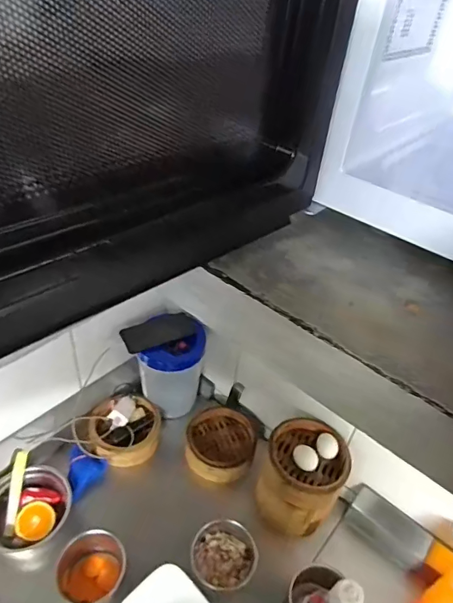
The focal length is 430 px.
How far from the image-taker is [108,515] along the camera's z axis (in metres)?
1.047

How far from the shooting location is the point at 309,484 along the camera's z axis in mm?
843

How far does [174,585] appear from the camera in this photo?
2.595ft

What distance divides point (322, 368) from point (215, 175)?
0.135m

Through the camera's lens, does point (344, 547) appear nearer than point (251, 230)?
No

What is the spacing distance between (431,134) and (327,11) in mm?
214

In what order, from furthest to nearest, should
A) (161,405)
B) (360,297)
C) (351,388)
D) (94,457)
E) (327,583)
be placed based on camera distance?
(161,405) > (94,457) > (327,583) > (360,297) > (351,388)

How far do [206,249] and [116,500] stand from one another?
979 millimetres

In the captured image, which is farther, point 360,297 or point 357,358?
point 360,297

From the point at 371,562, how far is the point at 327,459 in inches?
13.75

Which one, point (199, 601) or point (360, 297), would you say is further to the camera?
point (199, 601)

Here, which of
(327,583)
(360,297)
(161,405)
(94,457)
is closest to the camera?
(360,297)

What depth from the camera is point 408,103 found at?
40.8 centimetres

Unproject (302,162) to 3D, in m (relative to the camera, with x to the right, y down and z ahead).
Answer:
(0.054, -0.100, 0.308)

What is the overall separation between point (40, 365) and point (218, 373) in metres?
0.445

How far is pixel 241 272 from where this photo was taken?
305 millimetres

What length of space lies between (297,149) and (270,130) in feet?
0.088

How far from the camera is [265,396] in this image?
43.52 inches

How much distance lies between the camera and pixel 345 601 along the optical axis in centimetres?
70.8

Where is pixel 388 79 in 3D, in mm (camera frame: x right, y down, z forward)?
(146, -201, 389)

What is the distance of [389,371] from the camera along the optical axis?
24.7 centimetres

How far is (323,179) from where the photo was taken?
1.112 ft

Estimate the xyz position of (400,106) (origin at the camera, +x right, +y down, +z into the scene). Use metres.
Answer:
(0.160, -0.180, 0.395)
